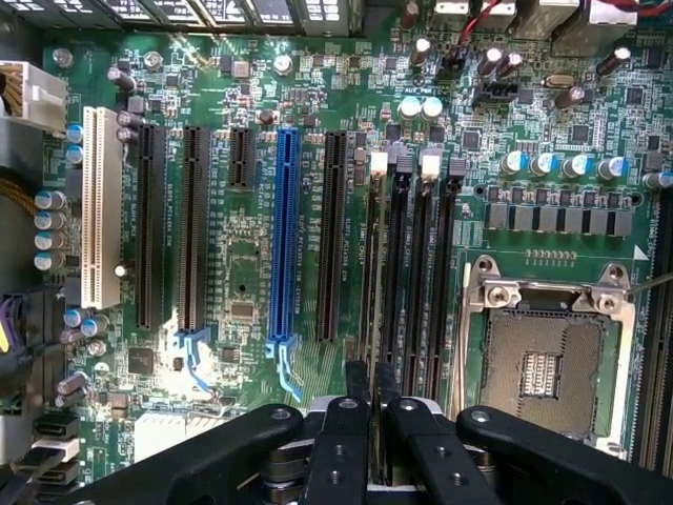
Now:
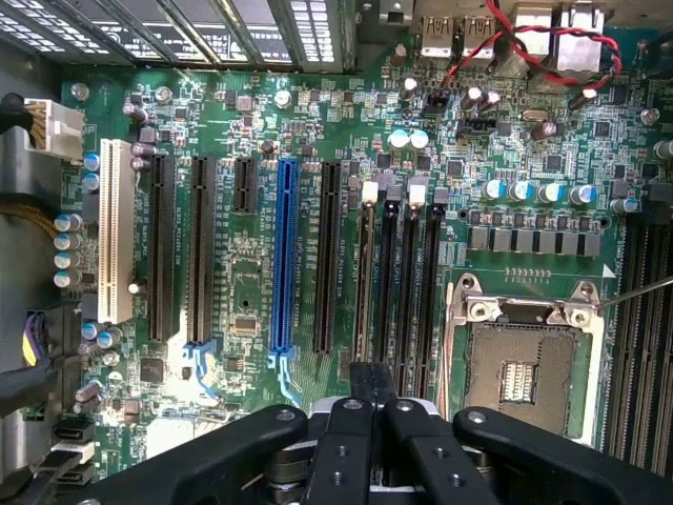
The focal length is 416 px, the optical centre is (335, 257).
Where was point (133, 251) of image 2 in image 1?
[120, 232]
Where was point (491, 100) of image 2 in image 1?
[512, 62]
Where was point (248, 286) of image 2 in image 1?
[245, 269]
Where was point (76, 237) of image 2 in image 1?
[59, 216]
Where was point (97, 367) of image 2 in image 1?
[82, 357]
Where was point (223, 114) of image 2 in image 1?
[218, 81]
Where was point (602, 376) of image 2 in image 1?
[632, 368]
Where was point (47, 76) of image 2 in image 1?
[27, 40]
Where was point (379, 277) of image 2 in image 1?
[387, 259]
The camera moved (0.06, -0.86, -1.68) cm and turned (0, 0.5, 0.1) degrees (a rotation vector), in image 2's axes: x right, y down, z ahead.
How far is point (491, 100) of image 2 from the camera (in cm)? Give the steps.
Match in image 1: (512, 62)
Lens distortion: small
Without the rotation = (512, 62) rotated by (0, -0.5, -0.1) degrees = (507, 62)
Disparity in y = 62 - 100 = -38 px
Pixels from centre = 62 - 257 = -195 px
Depth = (focal length × move down - pixels from centre × move ahead) / disparity = (416 × (-0.86) - (-195) × (-1.68)) / (-38) = (-357.76 - 327.6) / (-38) = -685.36 / (-38) = 18.0 cm
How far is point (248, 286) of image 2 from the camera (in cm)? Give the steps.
Match in image 1: (245, 269)
Lens distortion: small
Without the rotation = (245, 269) rotated by (0, -0.5, -0.1) degrees = (241, 269)
Disparity in y = 269 - 286 = -17 px
Pixels from centre = 269 - 257 = 12 px
Depth = (focal length × move down - pixels from centre × move ahead) / disparity = (416 × (-0.86) - 12 × (-1.68)) / (-17) = (-357.76 - (-20.16)) / (-17) = -337.6 / (-17) = 19.9 cm
